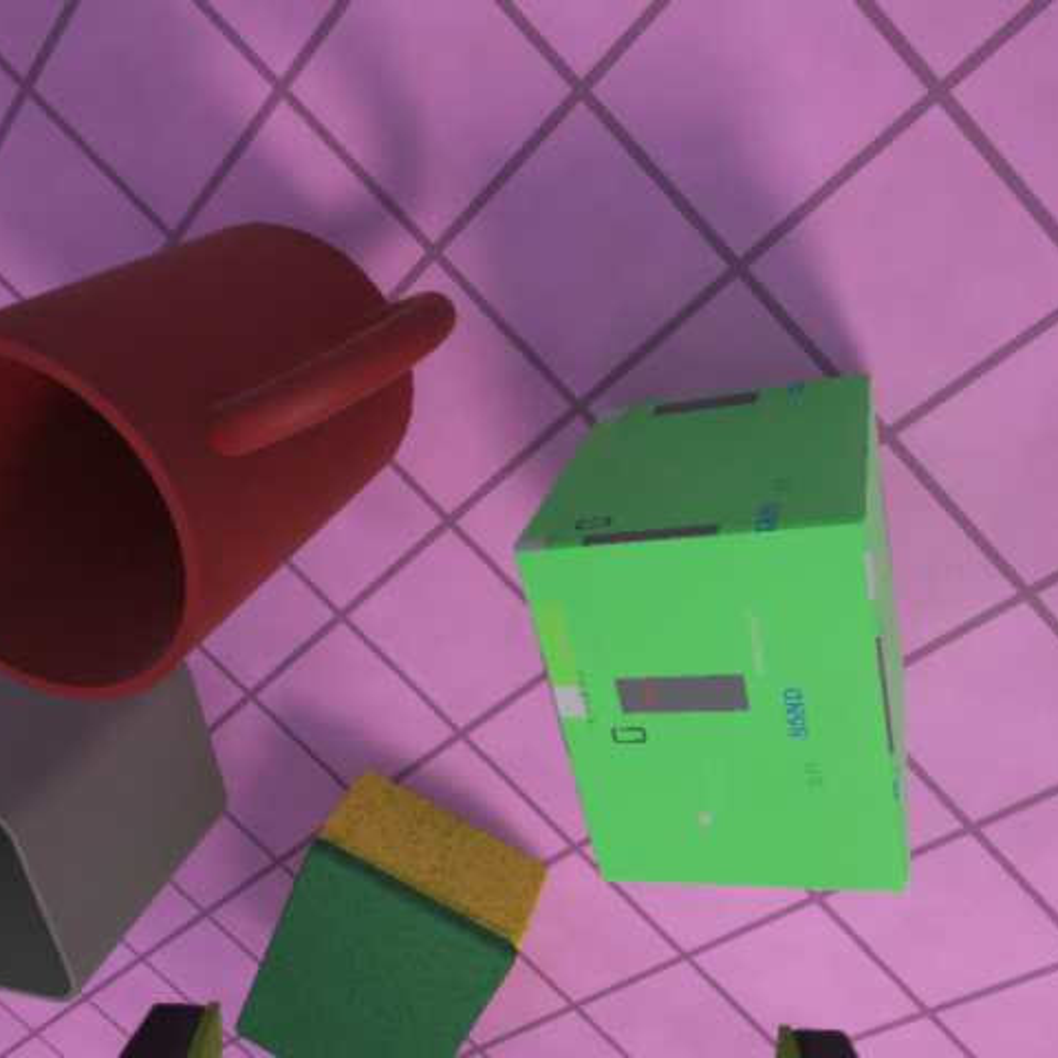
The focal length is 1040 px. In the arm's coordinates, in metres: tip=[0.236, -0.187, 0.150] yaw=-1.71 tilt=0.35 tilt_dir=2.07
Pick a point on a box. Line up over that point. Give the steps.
Box: at (728, 640)
Going straight down, the gripper lands at: (642, 646)
Gap right in the image ≈ 0.016 m
Gap up in the image ≈ 0.004 m
Image right, in the arm's axes = (cos(yaw), sin(yaw)) = (cos(-1.71), sin(-1.71)) = (-0.139, -0.990)
Image up, in the arm's axes = (-sin(yaw), cos(yaw)) = (0.990, -0.139)
Move = gap right × image right + gap up × image up = 0.016 × (-0.139, -0.990) + 0.004 × (0.990, -0.139) = (0.002, -0.016) m
New position = tip + move = (0.236, -0.187) + (0.002, -0.016) = (0.238, -0.203) m
Length of the move = √(0.002² + (-0.016)²) = 0.016 m
Lined up already (within 0.02 m)? 0.016 < 0.02, so yes
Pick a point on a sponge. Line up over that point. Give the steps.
Sponge: at (391, 933)
Going straight down, the gripper lands at: (642, 646)
Gap right in the image ≈ -0.070 m
Gap up in the image ≈ -0.144 m
Image right, in the arm's axes = (cos(yaw), sin(yaw)) = (cos(-1.71), sin(-1.71)) = (-0.139, -0.990)
Image up, in the arm's axes = (-sin(yaw), cos(yaw)) = (0.990, -0.139)
Move = gap right × image right + gap up × image up = -0.070 × (-0.139, -0.990) + (-0.144) × (0.990, -0.139) = (-0.133, 0.089) m
New position = tip + move = (0.236, -0.187) + (-0.133, 0.089) = (0.103, -0.098) m
Length of the move = √((-0.133)² + 0.089²) = 0.160 m
Lined up already (within 0.02 m)? 0.160 ≥ 0.02, so no
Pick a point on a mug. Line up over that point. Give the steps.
Mug: at (76, 505)
Going straight down, the gripper lands at: (642, 646)
Gap right in the image ≈ -0.143 m
Gap up in the image ≈ -0.009 m, after correcting for the viewing angle (in raw pixels, the point is above the landing spot)
Image right, in the arm's axes = (cos(yaw), sin(yaw)) = (cos(-1.71), sin(-1.71)) = (-0.139, -0.990)
Image up, in the arm's axes = (-sin(yaw), cos(yaw)) = (0.990, -0.139)
Move = gap right × image right + gap up × image up = -0.143 × (-0.139, -0.990) + (-0.009) × (0.990, -0.139) = (0.011, 0.143) m
New position = tip + move = (0.236, -0.187) + (0.011, 0.143) = (0.247, -0.044) m
Length of the move = √(0.011² + 0.143²) = 0.143 m
Lined up already (within 0.02 m)? 0.143 ≥ 0.02, so no
